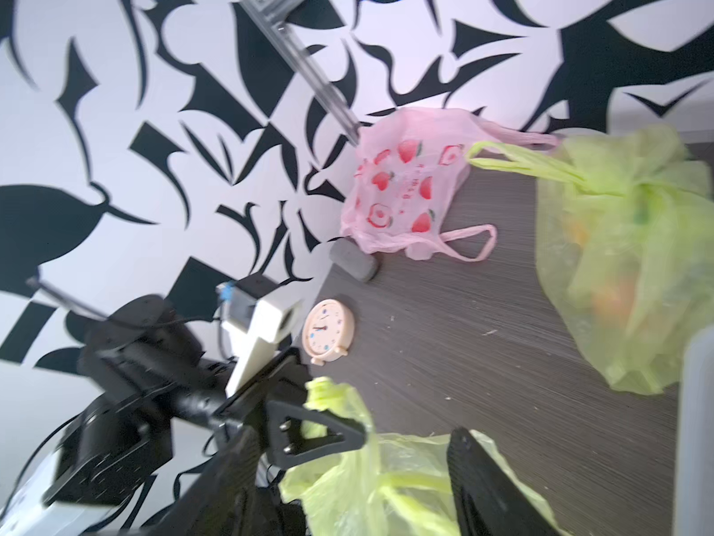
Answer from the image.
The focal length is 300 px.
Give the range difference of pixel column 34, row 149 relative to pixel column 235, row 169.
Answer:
-195 millimeters.
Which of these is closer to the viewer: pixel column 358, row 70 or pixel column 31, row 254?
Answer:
Pixel column 31, row 254.
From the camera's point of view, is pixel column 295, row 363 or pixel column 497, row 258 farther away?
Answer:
Pixel column 497, row 258.
